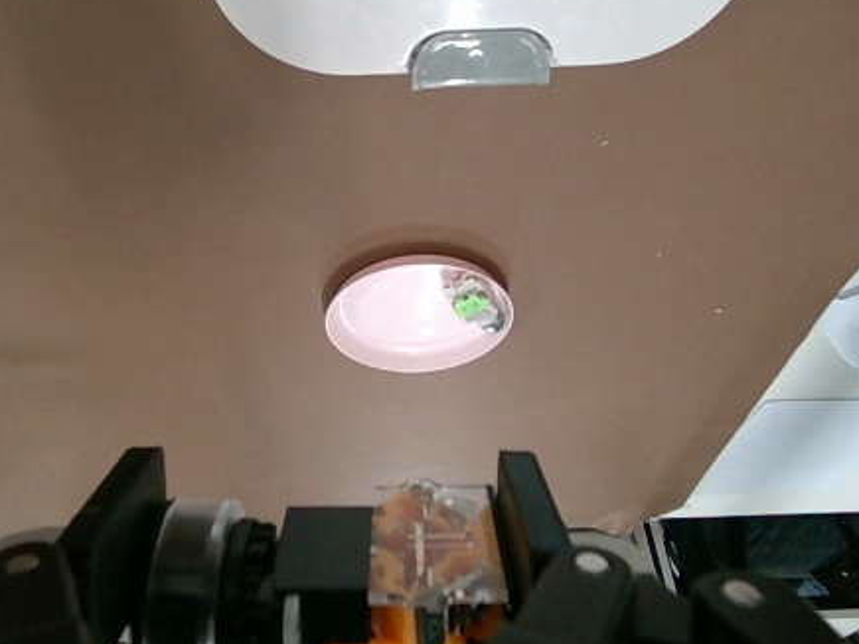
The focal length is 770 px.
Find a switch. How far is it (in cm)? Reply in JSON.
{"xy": [429, 552], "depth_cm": 12.9}
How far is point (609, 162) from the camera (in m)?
0.62
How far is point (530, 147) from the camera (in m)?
0.60
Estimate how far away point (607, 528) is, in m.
1.26
